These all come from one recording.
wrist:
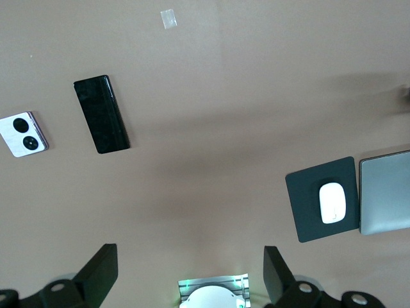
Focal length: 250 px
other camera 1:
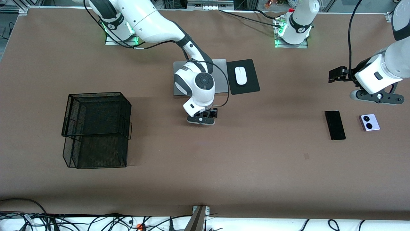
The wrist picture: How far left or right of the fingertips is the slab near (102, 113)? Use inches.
left by 8.2 inches
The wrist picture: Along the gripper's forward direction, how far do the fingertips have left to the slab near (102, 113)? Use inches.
14.3 inches
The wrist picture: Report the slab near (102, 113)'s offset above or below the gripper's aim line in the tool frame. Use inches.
up by 4.7 inches
